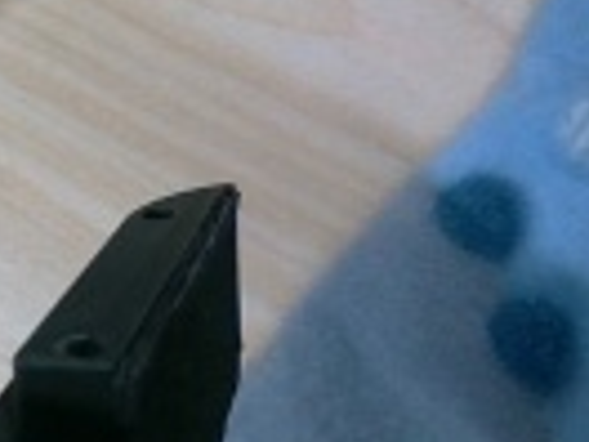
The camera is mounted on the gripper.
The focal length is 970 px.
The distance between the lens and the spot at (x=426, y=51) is 0.154 m.
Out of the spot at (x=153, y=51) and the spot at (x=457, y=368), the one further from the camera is the spot at (x=153, y=51).
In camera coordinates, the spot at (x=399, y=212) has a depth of 0.139 m.
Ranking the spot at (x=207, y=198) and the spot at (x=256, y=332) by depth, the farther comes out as the spot at (x=256, y=332).
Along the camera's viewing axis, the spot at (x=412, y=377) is 0.132 m out.
